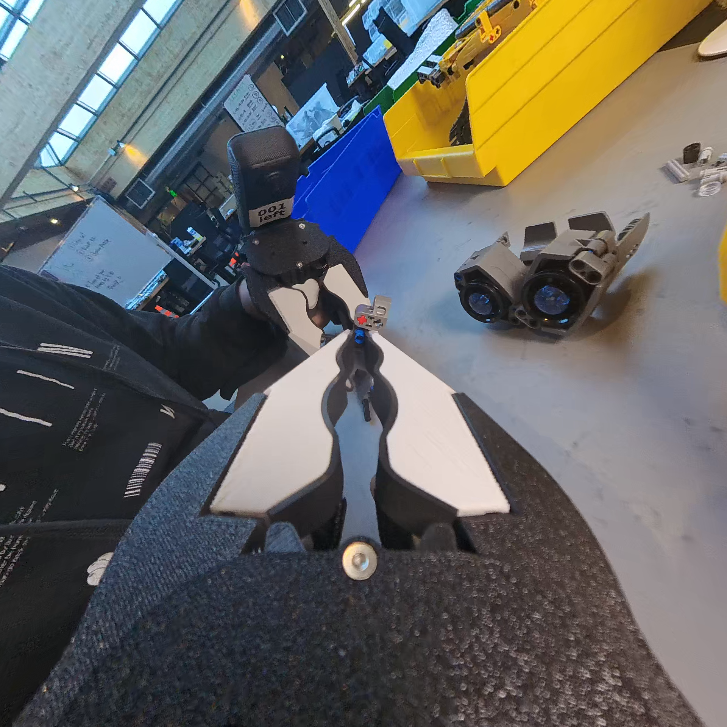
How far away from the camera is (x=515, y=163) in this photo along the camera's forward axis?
296 mm

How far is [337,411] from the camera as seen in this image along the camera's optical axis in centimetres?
10.2

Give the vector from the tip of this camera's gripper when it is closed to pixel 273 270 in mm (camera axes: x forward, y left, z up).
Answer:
(100, 75, 63)

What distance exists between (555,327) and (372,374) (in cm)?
10.7

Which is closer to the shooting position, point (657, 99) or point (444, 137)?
point (657, 99)

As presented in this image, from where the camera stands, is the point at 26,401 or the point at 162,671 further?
the point at 26,401

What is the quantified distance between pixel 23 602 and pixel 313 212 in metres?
0.431

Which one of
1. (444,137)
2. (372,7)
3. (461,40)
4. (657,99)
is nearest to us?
(657,99)

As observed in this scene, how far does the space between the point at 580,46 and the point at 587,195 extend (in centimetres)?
14.2

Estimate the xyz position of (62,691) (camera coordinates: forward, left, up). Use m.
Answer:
(0.041, 0.041, -0.045)

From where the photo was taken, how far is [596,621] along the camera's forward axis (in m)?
0.048

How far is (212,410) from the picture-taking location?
1.236 ft

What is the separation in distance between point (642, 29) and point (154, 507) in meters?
0.469

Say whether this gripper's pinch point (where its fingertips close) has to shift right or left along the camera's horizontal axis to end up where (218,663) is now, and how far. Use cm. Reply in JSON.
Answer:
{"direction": "left", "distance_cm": 1.9}

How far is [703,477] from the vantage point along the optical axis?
0.354ft

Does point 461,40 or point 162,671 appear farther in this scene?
point 461,40

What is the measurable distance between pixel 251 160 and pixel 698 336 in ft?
0.826

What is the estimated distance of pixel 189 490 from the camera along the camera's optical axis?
0.219 feet

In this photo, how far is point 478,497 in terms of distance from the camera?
0.216ft

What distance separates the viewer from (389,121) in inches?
16.35

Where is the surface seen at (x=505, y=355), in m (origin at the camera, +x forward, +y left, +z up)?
(0.190, -0.088, 0.005)

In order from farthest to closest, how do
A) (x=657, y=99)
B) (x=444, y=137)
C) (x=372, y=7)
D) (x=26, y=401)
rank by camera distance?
(x=372, y=7) > (x=444, y=137) > (x=657, y=99) > (x=26, y=401)

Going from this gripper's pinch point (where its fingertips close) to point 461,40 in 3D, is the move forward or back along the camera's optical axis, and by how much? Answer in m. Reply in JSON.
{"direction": "forward", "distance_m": 0.160}

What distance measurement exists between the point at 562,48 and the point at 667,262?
22.5cm

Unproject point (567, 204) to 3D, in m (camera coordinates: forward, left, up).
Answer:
(0.236, -0.158, 0.123)

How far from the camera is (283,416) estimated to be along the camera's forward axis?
0.284 feet

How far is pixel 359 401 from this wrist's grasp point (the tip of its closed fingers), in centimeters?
11.1
